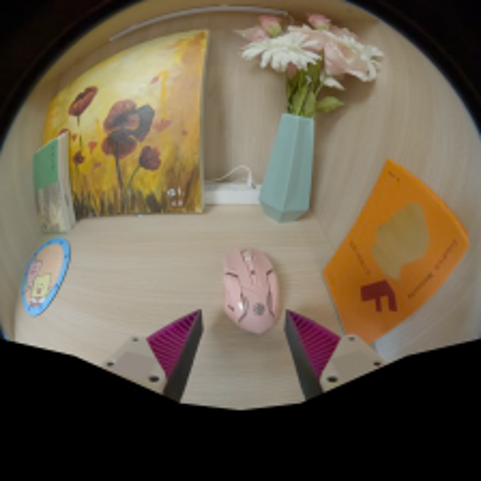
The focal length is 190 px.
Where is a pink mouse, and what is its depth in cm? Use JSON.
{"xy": [252, 282], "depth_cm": 20.7}
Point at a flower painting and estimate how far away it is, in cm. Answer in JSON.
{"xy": [132, 119], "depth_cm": 24.1}
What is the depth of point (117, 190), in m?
0.31
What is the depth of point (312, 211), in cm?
39.1
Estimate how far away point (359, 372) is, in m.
0.06
